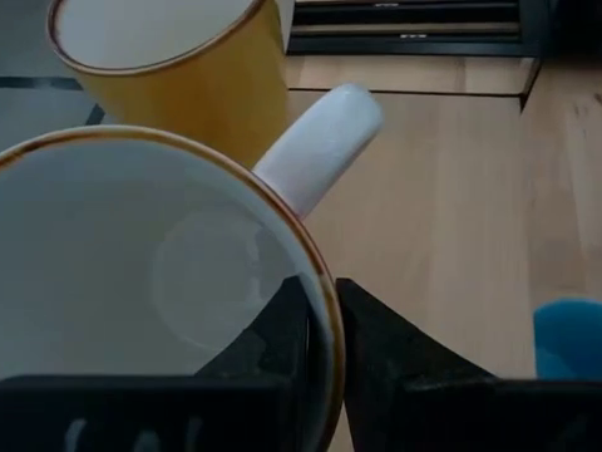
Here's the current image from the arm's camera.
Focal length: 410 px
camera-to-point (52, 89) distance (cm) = 173.0
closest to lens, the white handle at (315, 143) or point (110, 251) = white handle at (315, 143)
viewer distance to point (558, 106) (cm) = 41.2
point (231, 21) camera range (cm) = 14.2
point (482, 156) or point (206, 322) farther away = point (482, 156)
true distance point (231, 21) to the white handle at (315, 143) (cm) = 6.7
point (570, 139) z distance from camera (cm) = 39.4
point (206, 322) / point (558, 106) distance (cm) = 42.5
